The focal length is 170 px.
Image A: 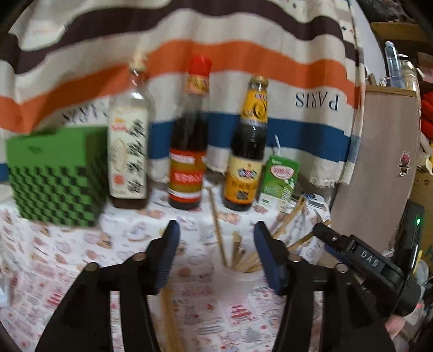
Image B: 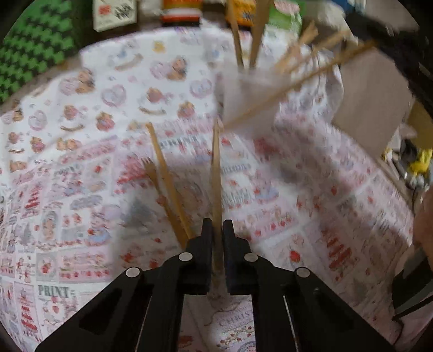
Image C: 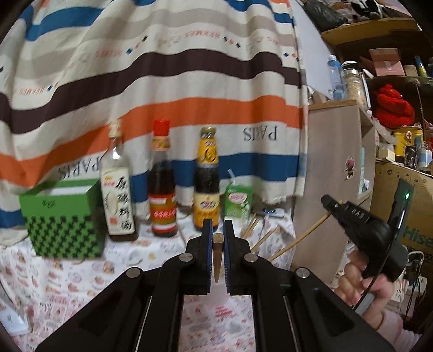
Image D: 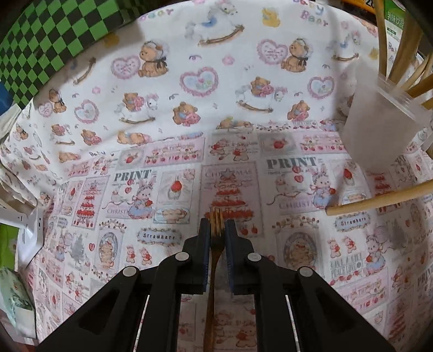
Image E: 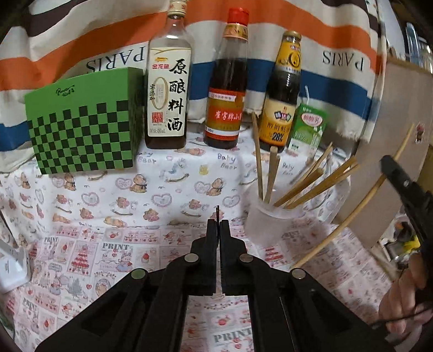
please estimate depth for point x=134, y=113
19.9 centimetres
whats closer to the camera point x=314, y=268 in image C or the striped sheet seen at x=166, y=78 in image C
The striped sheet seen at x=166, y=78 in image C
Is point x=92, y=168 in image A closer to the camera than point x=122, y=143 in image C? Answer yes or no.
Yes
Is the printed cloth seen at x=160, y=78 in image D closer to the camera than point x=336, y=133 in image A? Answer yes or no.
Yes
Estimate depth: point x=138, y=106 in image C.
31.1 centimetres
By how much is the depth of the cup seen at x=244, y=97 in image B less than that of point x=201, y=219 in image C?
19.0 centimetres
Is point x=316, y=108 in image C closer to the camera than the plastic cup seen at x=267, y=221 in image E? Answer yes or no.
No
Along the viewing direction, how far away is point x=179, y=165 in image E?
25.7 centimetres
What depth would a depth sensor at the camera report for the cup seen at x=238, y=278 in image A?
21.8 centimetres
